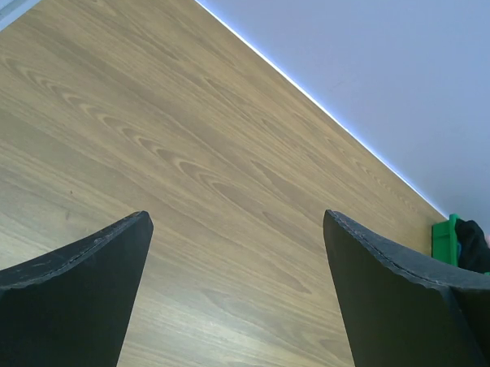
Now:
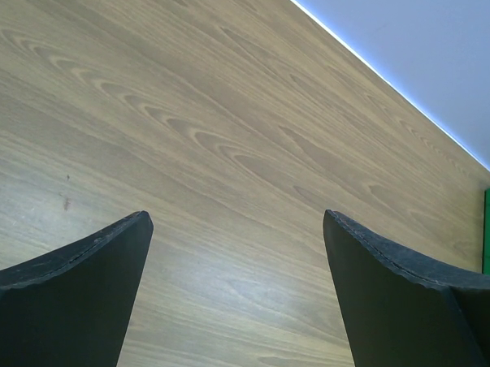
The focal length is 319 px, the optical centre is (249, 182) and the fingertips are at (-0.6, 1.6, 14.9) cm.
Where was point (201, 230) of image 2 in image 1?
[181, 244]
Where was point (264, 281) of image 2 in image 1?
[235, 293]
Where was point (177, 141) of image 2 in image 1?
[164, 168]
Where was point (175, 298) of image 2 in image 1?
[156, 302]
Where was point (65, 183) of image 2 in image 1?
[68, 197]
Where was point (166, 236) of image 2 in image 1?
[152, 248]
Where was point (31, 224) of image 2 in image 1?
[37, 230]
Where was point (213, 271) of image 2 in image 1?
[190, 281]
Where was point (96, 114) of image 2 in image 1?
[97, 142]
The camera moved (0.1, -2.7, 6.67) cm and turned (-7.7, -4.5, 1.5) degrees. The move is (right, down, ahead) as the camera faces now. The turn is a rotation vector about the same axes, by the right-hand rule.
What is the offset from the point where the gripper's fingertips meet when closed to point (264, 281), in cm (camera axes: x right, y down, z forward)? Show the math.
Same point in image 1: (235, 293)
Lens distortion: small
With the camera's turn undone = (235, 293) rotated by (7.7, 4.5, -1.5) degrees = (262, 247)
Shift in y = 247 - 281 = -34 px
Pixels from centre = 247 - 182 = 65 px
Depth = (focal length * move down - pixels from centre * move ahead) / shift = (319 * (-2.7) - 65 * 6.67) / (-34) = (-861.3 - 433.55) / (-34) = -1294.85 / (-34) = 38.1 cm
Right of the camera = (x - centre x) * depth / focal length = (264 - 249) * 38.1 / 319 = 1.8 cm
Down from the camera = (y - centre y) * depth / focal length = (281 - 182) * 38.1 / 319 = 11.8 cm
From the fingertips = (right, down, depth) - fingertips = (1.8, 11.8, 38.1) - (-0.6, 1.6, 14.9) = (2.4, 10.2, 23.2) cm
Between the fingers? no
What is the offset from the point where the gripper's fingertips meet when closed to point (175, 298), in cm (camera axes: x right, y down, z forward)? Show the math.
Same point in image 1: (156, 302)
Lens distortion: small
With the camera's turn undone = (156, 302) rotated by (7.7, 4.5, -1.5) degrees = (188, 255)
Shift in y = 255 - 298 = -43 px
Pixels from centre = 255 - 182 = 73 px
Depth = (focal length * move down - pixels from centre * move ahead) / shift = (319 * (-2.7) - 73 * 6.67) / (-43) = (-861.3 - 486.91) / (-43) = -1348.21 / (-43) = 31.4 cm
Right of the camera = (x - centre x) * depth / focal length = (175 - 249) * 31.4 / 319 = -7.3 cm
Down from the camera = (y - centre y) * depth / focal length = (298 - 182) * 31.4 / 319 = 11.4 cm
From the fingertips = (right, down, depth) - fingertips = (-7.3, 11.4, 31.4) - (-0.6, 1.6, 14.9) = (-6.7, 9.8, 16.5) cm
Between the fingers? no
